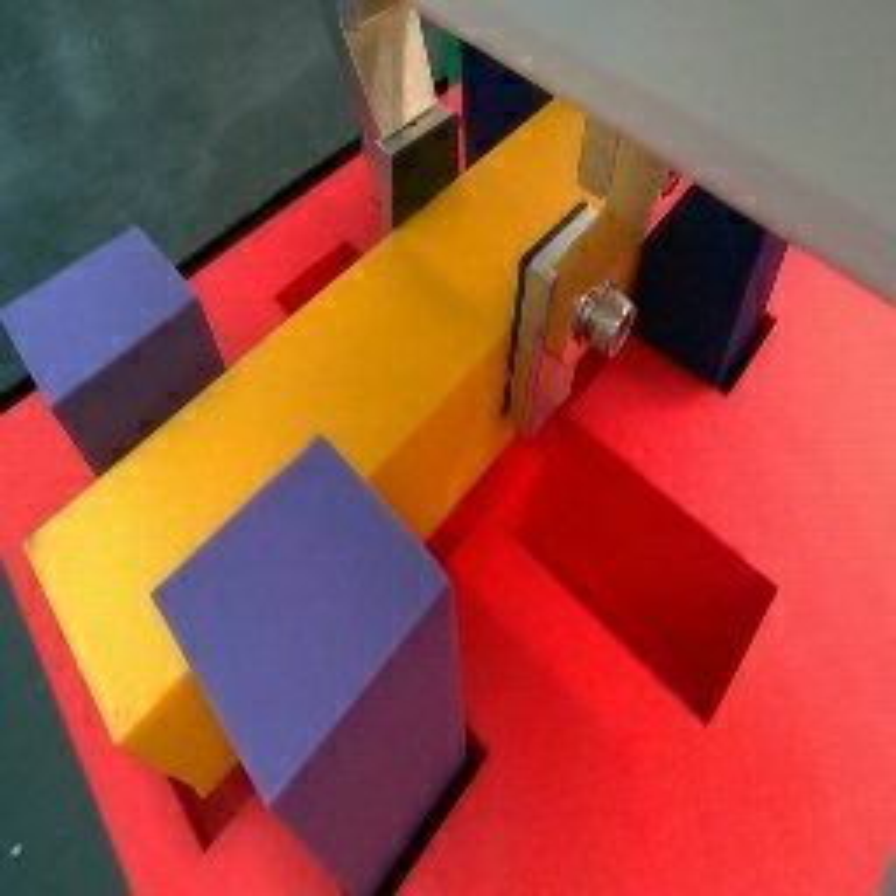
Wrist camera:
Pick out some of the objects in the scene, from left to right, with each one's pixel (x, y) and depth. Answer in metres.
purple block: [117, 341]; 0.103 m
purple block: [320, 631]; 0.071 m
dark blue block: [495, 99]; 0.173 m
red board with slots: [677, 600]; 0.154 m
dark blue block: [708, 271]; 0.143 m

